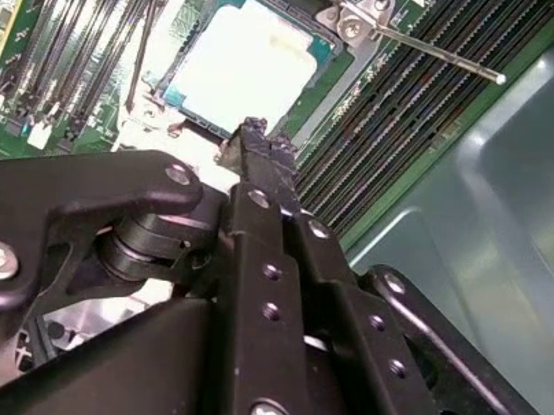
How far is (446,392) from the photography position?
10.7 centimetres

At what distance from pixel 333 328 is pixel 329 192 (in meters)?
0.151

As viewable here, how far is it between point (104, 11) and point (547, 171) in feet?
0.537

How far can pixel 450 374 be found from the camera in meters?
0.107

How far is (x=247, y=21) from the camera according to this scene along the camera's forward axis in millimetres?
193

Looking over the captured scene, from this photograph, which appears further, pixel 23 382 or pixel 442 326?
pixel 442 326

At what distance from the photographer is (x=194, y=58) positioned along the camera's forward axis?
0.655 ft

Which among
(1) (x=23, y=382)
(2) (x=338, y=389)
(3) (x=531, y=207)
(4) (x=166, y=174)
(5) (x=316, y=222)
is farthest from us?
(3) (x=531, y=207)

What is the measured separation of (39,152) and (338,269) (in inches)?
6.52

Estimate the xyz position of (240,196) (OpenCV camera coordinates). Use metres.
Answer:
(-0.008, -0.002, 0.118)

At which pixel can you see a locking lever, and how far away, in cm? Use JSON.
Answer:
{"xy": [439, 54], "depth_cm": 20.4}

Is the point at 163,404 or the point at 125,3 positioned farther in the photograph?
the point at 125,3

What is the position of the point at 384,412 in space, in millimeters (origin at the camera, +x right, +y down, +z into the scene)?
(15, 28, 77)

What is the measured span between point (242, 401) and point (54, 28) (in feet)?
0.579

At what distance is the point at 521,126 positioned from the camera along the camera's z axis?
8.43 inches

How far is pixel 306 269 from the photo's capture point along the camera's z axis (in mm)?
111

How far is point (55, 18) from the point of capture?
19.2cm

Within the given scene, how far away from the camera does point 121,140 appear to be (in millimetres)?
225
